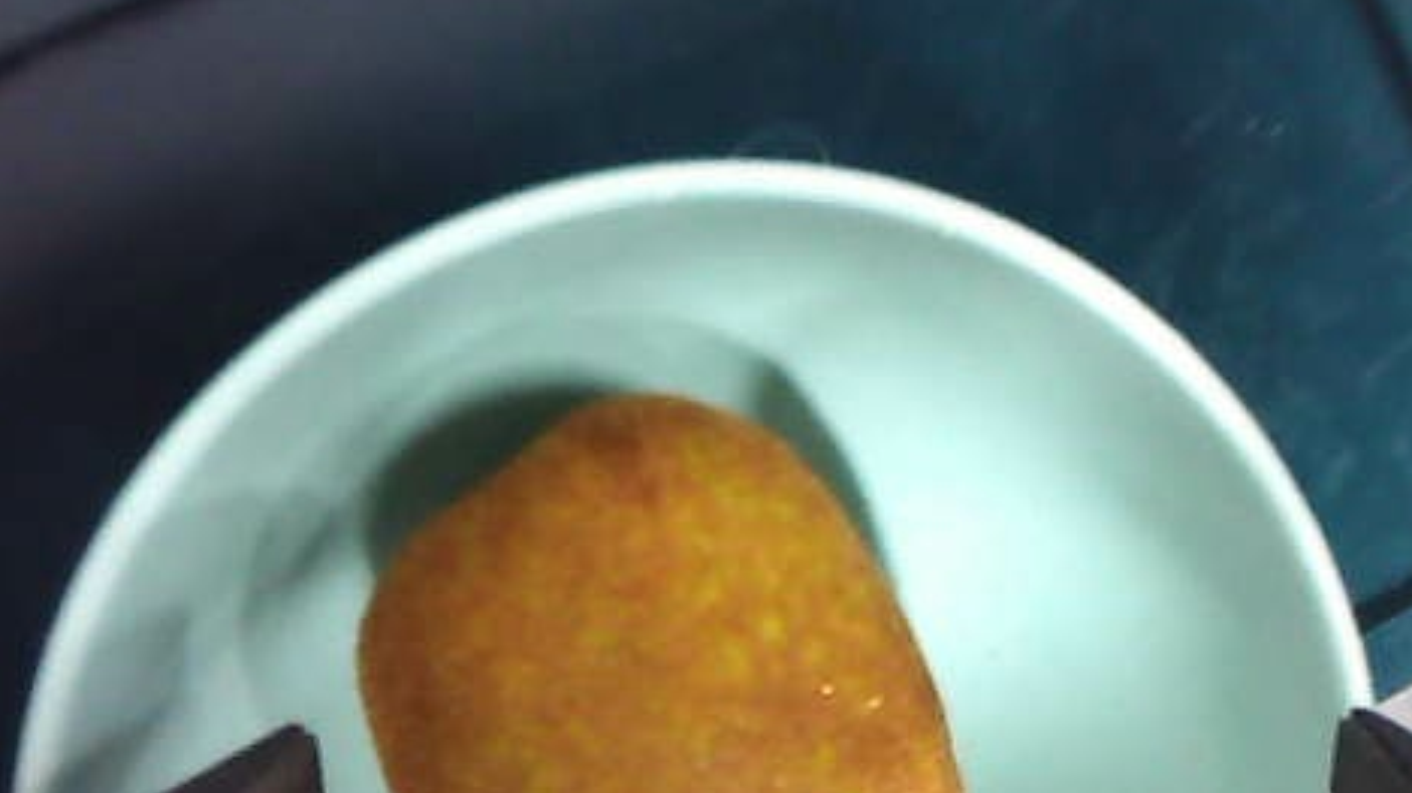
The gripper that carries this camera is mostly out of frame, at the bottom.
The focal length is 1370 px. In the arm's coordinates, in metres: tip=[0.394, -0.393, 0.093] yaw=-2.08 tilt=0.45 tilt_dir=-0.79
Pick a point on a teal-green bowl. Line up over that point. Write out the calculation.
Teal-green bowl: pixel (1114, 520)
Where the gripper would land: (822, 726)
Gap right in the image ≈ 0.037 m
Gap up in the image ≈ 0.020 m
Image right, in the arm's axes = (cos(yaw), sin(yaw)) = (cos(-2.08), sin(-2.08)) = (-0.487, -0.873)
Image up, in the arm's axes = (-sin(yaw), cos(yaw)) = (0.873, -0.487)
Move = gap right × image right + gap up × image up = 0.037 × (-0.487, -0.873) + 0.020 × (0.873, -0.487) = (-0.001, -0.042) m
Goal = tip + move = (0.394, -0.393) + (-0.001, -0.042) = (0.393, -0.435) m
Distance to move = √((-0.001)² + (-0.042)²) = 0.042 m
Already lined up (within 0.02 m)? 0.042 ≥ 0.02, so no
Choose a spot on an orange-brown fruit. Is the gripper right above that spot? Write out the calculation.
Orange-brown fruit: pixel (665, 731)
Where the gripper would land: (822, 726)
Gap right in the image ≈ -0.016 m
Gap up in the image ≈ 0.000 m
Image right, in the arm's axes = (cos(yaw), sin(yaw)) = (cos(-2.08), sin(-2.08)) = (-0.487, -0.873)
Image up, in the arm's axes = (-sin(yaw), cos(yaw)) = (0.873, -0.487)
Move = gap right × image right + gap up × image up = -0.016 × (-0.487, -0.873) + 0.000 × (0.873, -0.487) = (0.008, 0.014) m
Goal = tip + move = (0.394, -0.393) + (0.008, 0.014) = (0.402, -0.379) m
Distance to move = √(0.008² + 0.014²) = 0.016 m
Lined up (within 0.02 m)? 0.016 < 0.02, so yes
